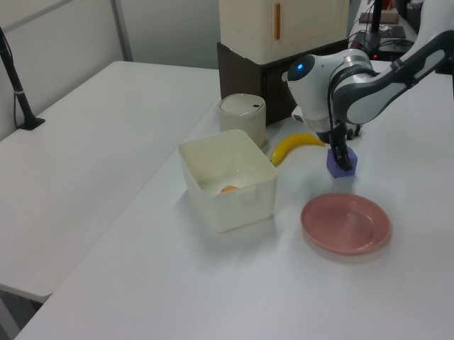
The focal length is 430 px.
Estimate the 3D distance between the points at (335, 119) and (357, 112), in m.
0.139
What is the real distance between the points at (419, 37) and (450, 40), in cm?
5.2
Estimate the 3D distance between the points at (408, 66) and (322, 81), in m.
0.178
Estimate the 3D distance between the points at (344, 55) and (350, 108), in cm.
13.6
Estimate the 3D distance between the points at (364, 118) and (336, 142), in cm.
18.7
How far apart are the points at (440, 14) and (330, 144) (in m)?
0.377
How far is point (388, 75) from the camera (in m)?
0.829
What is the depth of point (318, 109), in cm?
97.1
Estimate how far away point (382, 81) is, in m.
0.835
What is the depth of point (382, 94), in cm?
84.5
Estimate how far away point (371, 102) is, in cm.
85.0
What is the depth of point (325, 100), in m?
0.957
